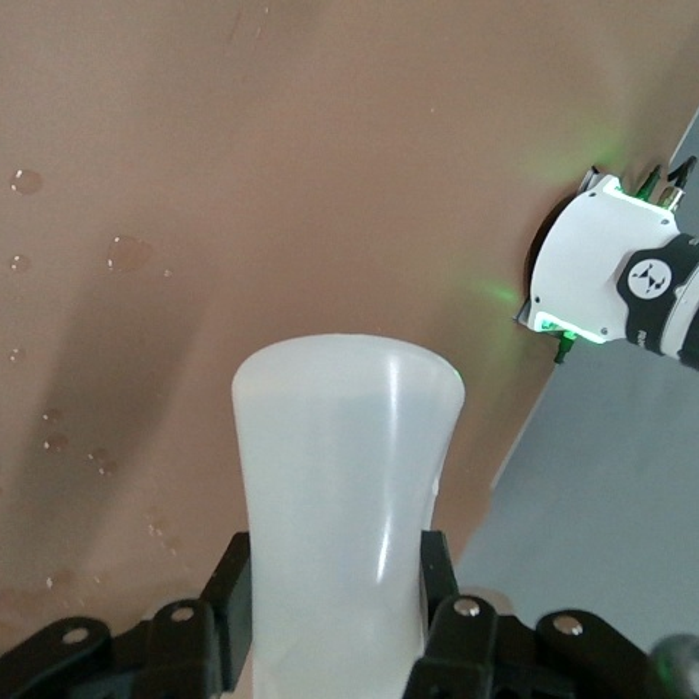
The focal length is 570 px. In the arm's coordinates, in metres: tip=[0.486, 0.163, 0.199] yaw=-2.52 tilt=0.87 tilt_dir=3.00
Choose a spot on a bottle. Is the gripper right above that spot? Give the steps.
Bottle: pixel (344, 479)
Going straight down, the gripper lands at: (90, 285)
Error right in the image ≈ -0.001 m
Error up in the image ≈ 0.040 m (measured in the arm's xy plane; from this camera angle, the point appears below the landing spot)
Image right, in the arm's axes = (cos(yaw), sin(yaw)) = (cos(-2.52), sin(-2.52)) = (-0.813, -0.582)
Image up, in the arm's axes = (-sin(yaw), cos(yaw)) = (0.582, -0.813)
Move = error right × image right + error up × image up = -0.001 × (-0.813, -0.582) + 0.040 × (0.582, -0.813) = (0.024, -0.032) m
Target = tip + move = (0.486, 0.163) + (0.024, -0.032) = (0.510, 0.131) m
Length of the move = √(0.024² + (-0.032)²) = 0.040 m
Lined up (within 0.02 m)? 0.040 ≥ 0.02, so no
